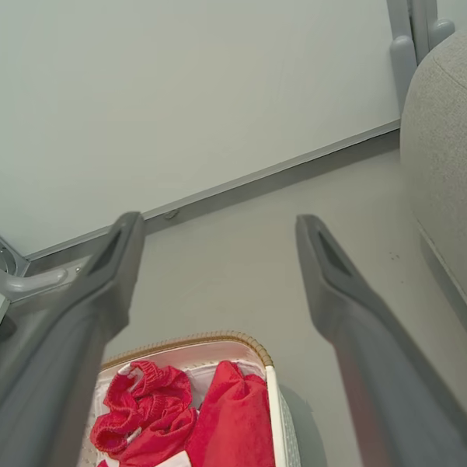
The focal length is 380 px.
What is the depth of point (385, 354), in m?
0.07
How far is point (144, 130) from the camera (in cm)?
77.1
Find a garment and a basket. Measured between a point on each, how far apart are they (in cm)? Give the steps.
Garment: pixel (149, 399), depth ≈ 47.7 cm
Basket: pixel (194, 354), depth ≈ 50.4 cm
Offset across the image ≈ 7.2 cm
Depth offset = 50.4 - 47.7 = 2.7 cm
Distance = √(offset across the image² + depth offset²) = √(7.2² + 2.7²) = 7.7 cm
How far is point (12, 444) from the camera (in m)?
0.05
